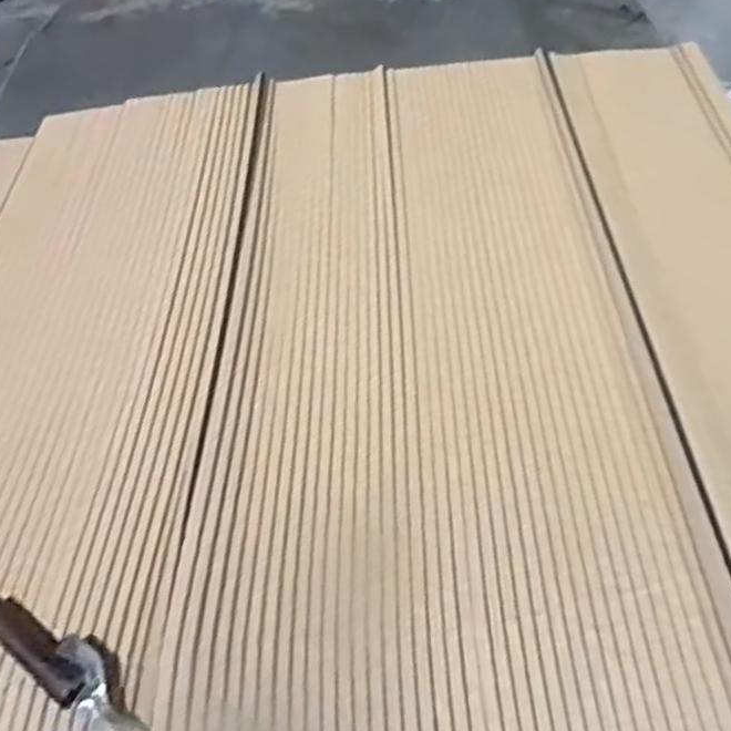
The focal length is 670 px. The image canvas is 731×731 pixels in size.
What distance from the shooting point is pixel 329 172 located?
0.814 meters

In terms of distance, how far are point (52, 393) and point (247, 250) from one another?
0.231 meters

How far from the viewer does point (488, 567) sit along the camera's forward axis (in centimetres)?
53.5

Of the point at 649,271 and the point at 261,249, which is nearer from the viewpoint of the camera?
the point at 649,271

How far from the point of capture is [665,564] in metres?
0.506

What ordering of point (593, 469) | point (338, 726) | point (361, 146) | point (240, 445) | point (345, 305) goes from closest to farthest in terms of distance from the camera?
1. point (338, 726)
2. point (593, 469)
3. point (240, 445)
4. point (345, 305)
5. point (361, 146)

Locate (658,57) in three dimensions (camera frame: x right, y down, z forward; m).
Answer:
(0.414, -0.435, 0.864)

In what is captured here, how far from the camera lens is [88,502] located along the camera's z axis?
63.2 centimetres

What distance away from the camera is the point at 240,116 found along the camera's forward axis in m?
0.881

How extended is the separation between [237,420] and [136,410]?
9.9 centimetres

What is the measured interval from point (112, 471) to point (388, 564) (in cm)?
26.0

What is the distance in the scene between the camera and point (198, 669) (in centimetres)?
52.8

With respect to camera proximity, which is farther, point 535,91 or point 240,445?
point 535,91

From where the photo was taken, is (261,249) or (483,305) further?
(261,249)

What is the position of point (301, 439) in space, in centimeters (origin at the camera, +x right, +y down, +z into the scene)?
(-5.4, 6.3, 62.7)

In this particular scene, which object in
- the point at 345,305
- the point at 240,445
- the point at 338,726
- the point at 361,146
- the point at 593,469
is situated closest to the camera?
the point at 338,726

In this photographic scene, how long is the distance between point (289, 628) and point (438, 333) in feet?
0.947

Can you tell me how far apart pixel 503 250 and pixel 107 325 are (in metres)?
0.420

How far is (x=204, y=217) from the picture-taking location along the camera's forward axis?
79.9 centimetres

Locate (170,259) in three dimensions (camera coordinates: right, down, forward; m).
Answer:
(-0.214, -0.120, 0.774)

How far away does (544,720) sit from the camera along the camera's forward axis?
479mm

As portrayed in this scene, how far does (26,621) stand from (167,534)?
0.107 metres

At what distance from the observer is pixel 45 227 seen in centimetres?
84.4
